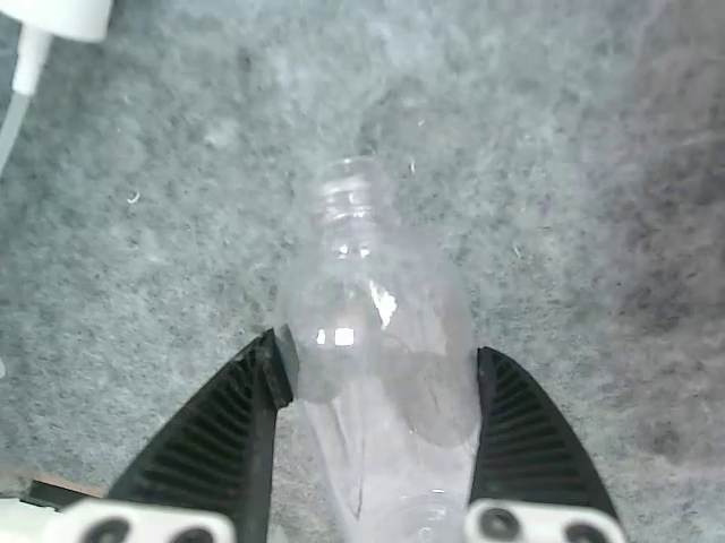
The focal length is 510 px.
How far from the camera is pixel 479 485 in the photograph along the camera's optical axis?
0.09 meters

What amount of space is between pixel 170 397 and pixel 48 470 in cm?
6.7

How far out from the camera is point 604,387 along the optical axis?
0.16 meters

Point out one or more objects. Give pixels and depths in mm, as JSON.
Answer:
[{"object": "open-necked bottle", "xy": [374, 318], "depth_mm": 129}]

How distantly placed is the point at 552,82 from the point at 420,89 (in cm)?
3.1

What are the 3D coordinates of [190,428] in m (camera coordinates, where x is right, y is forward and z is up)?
(-0.034, 0.096, -0.029)

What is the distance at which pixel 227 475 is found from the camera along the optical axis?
0.09 metres

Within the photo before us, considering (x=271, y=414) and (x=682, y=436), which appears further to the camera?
(x=682, y=436)

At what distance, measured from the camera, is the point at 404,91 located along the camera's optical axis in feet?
0.40

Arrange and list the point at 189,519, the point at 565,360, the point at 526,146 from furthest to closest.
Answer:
the point at 565,360 → the point at 526,146 → the point at 189,519

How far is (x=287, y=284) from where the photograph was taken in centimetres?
14.7

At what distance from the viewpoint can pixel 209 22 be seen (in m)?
0.12

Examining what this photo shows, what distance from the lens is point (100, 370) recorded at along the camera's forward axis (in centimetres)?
16.7

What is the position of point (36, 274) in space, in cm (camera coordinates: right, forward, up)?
(-10.0, 15.2, -0.1)

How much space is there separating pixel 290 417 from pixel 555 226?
0.10 meters

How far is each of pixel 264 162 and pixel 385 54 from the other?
0.133 ft

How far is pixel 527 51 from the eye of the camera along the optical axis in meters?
0.12

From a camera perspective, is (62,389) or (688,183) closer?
(688,183)
